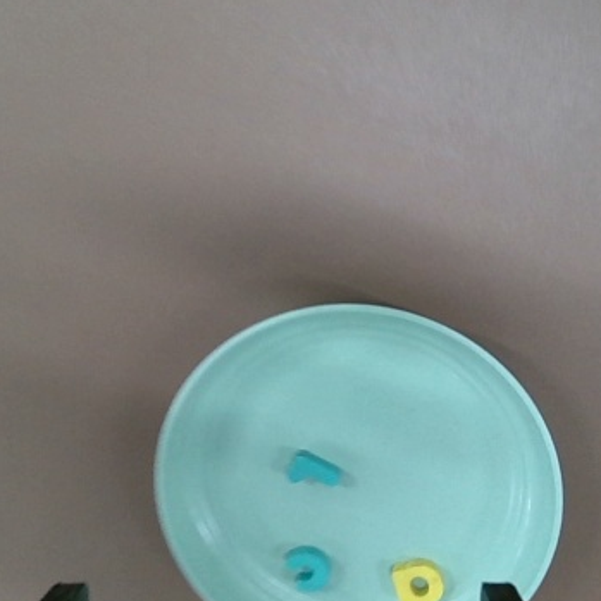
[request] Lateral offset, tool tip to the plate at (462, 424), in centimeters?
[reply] 7.6 centimeters to the right
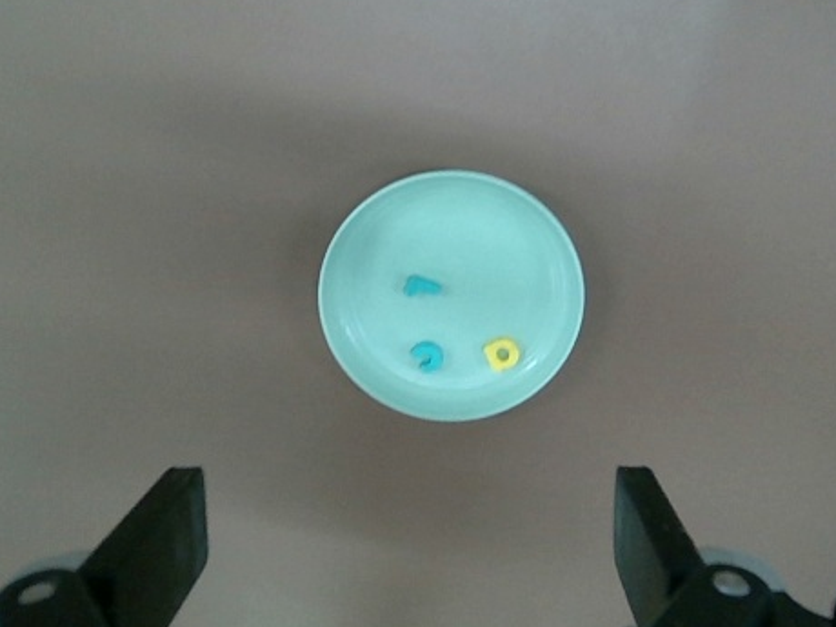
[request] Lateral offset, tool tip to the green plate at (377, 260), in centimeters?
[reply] 5.1 centimeters to the left
